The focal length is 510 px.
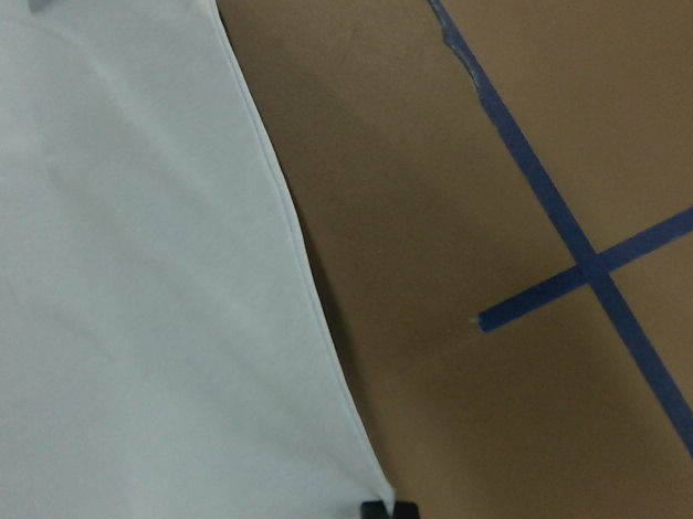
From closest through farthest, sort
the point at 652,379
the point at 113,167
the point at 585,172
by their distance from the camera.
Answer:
the point at 652,379
the point at 585,172
the point at 113,167

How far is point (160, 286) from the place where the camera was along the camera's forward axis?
0.927 ft

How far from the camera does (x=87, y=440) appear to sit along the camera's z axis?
281 millimetres

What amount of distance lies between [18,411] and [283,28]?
269 mm

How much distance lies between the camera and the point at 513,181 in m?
0.254

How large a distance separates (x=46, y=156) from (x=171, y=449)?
0.195m

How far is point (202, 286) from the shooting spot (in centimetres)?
27.6

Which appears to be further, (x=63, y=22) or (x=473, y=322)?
(x=63, y=22)

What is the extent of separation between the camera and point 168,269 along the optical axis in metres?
0.283

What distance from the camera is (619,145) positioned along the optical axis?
0.245 m

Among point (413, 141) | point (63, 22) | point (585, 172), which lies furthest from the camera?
point (63, 22)

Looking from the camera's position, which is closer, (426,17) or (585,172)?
(585,172)

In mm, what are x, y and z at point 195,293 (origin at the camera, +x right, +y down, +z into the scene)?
(-82, 18, 276)

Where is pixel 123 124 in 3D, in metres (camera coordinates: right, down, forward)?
(-0.135, -0.082, 0.308)

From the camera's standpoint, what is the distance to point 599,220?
9.50 inches

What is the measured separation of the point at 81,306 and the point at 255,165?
13.0 centimetres

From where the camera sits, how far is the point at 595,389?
23.1 centimetres

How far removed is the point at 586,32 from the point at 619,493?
219 millimetres

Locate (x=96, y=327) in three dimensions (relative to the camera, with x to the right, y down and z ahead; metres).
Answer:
(-0.141, 0.039, 0.289)

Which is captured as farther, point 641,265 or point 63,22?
point 63,22

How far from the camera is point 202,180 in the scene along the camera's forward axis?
28.9 cm

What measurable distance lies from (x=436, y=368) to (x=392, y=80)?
0.504 ft
